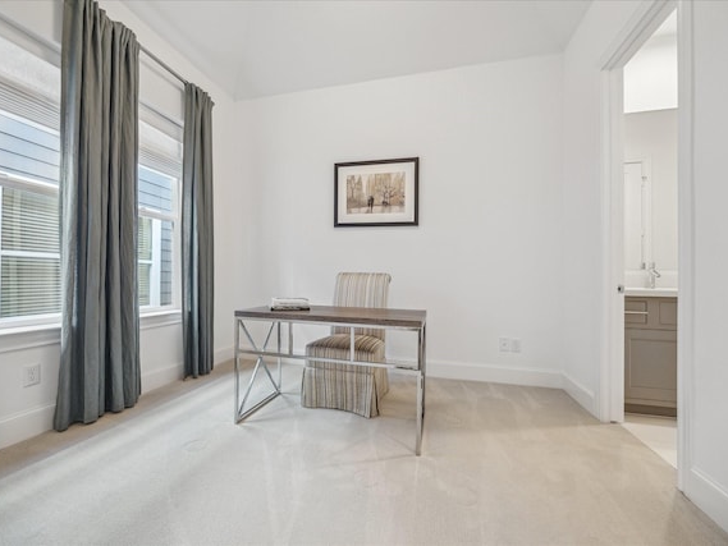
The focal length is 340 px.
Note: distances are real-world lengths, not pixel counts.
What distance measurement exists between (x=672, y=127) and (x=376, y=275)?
2760 millimetres

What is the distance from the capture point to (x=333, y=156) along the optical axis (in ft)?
11.1

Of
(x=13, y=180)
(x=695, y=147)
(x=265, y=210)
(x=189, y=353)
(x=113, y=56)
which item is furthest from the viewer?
(x=265, y=210)

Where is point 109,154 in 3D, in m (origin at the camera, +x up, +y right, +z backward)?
(0.77, -1.65, -2.14)

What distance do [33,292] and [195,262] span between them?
1.09 m

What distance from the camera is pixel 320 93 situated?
3.41m

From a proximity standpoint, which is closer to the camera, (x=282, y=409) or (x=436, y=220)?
(x=282, y=409)

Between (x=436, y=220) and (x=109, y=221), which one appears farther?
(x=436, y=220)

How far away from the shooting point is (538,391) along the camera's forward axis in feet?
9.07

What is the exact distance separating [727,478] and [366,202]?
2.78 metres

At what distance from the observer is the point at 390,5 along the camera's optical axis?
280cm

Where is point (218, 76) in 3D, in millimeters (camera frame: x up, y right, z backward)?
(1949, -1445, -3305)

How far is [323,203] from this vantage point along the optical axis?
3.40m

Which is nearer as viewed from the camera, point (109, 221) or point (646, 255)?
point (109, 221)

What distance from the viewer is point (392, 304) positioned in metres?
3.23

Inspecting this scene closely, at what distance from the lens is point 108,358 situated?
2.15 meters

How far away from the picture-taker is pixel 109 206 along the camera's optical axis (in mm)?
2141

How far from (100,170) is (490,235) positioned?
9.61ft

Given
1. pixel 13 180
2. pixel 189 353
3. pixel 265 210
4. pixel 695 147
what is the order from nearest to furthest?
pixel 695 147 → pixel 13 180 → pixel 189 353 → pixel 265 210

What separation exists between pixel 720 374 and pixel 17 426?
3274mm

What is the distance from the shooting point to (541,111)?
292 cm

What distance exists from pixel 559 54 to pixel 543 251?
5.43 feet

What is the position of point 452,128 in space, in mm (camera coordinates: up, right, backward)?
(1312, 795, -3095)
